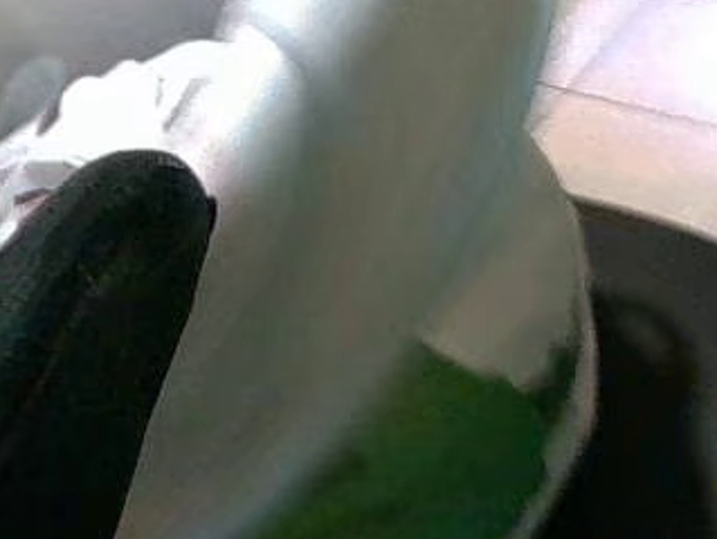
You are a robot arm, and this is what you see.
Range to the spot at pixel [709, 481]? No need to be exact.
about 15 inches
Which has the larger depth value, the spot at pixel [677, 142] or the spot at pixel [129, 176]?
the spot at pixel [677, 142]
Estimate the distance from the camera to the spot at pixel [194, 254]. No need to be exact.
about 4 inches
Does the spot at pixel [706, 501] appear closer to the camera than the spot at pixel [109, 252] in this picture?
no
What's the as-the-crow-flies distance from the spot at pixel [706, 501] to the spot at pixel [109, 252]? No need to be exact.
about 14 inches
Say the depth of the spot at pixel [232, 171]. No need to be exact.
about 5 inches
